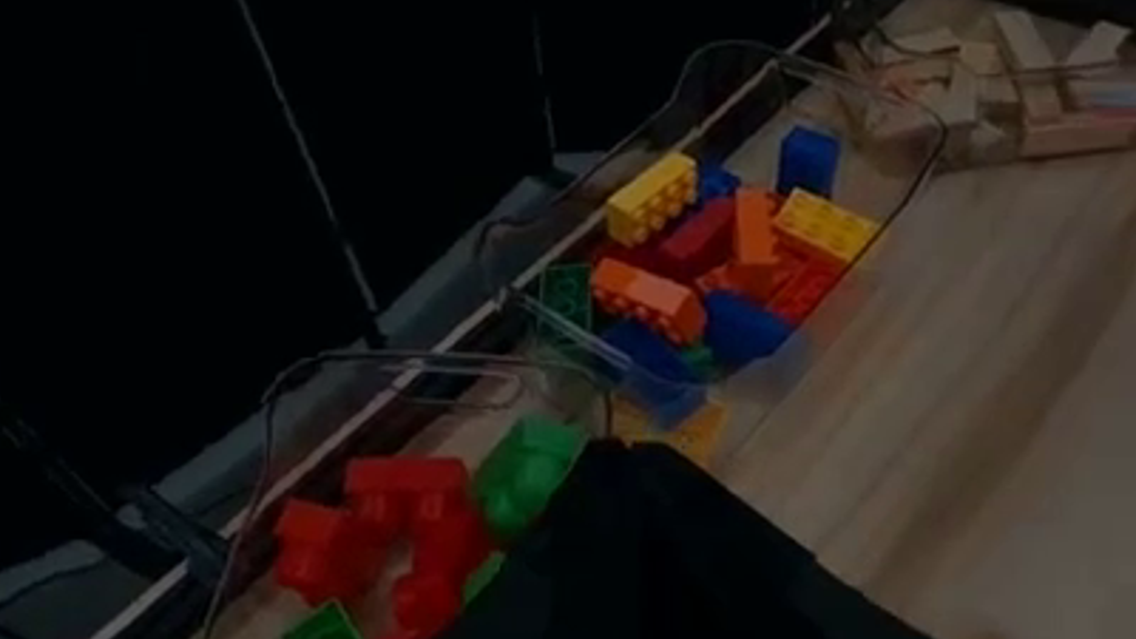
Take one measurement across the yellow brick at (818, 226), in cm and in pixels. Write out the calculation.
Real size ≈ 5.3 cm
Endpoints: (783, 210), (862, 247)
Size in pixels = √((862 - 783)² + (247 - 210)²) = 87 px
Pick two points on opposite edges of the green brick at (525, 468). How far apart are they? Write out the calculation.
Real size ≈ 6.2 cm
Endpoints: (486, 518), (563, 423)
Size in pixels = √((563 - 486)² + (518 - 423)²) = 122 px
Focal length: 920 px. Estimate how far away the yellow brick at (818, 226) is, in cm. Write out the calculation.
Distance = focal length · real size / size in pixels = 920 · 5.3 / 87 = 56.0 cm
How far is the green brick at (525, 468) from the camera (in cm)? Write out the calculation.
Distance = focal length · real size / size in pixels = 920 · 6.2 / 122 = 46.8 cm
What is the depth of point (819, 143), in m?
0.59
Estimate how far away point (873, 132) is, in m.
0.67
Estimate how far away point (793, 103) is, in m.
0.69
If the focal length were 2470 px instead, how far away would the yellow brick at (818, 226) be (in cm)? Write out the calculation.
Distance = focal length · real size / size in pixels = 2470 · 5.3 / 87 = 150.5 cm
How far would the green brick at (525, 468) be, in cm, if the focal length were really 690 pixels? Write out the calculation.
Distance = focal length · real size / size in pixels = 690 · 6.2 / 122 = 35.1 cm
